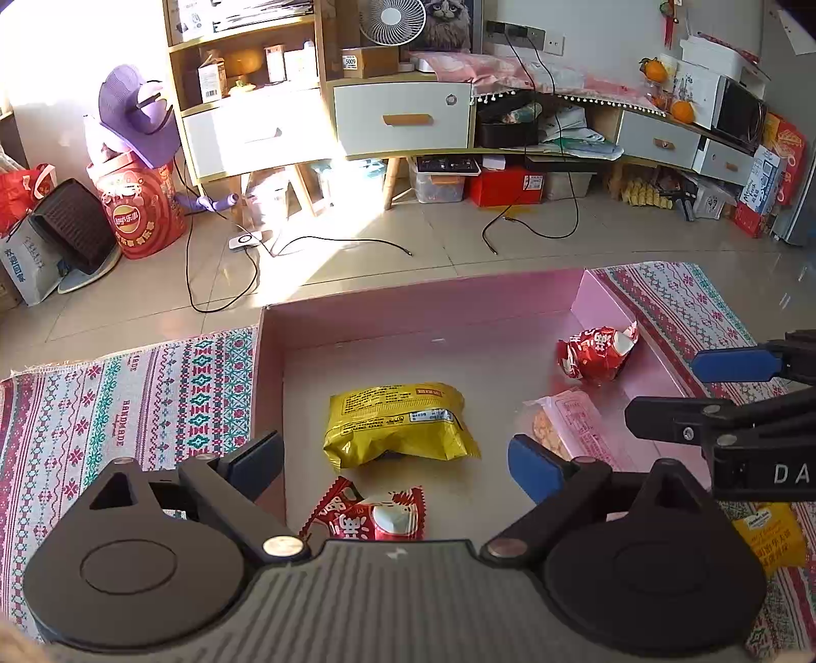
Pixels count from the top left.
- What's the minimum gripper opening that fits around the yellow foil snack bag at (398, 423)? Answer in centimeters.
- Roughly 3.9 centimeters
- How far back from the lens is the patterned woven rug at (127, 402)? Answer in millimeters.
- Roughly 243 millimeters
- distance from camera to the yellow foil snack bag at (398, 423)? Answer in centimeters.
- Roughly 18.9 centimeters
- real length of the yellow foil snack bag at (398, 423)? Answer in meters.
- Roughly 0.073 meters
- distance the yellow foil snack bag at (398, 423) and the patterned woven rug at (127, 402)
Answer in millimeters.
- Roughly 219 millimeters
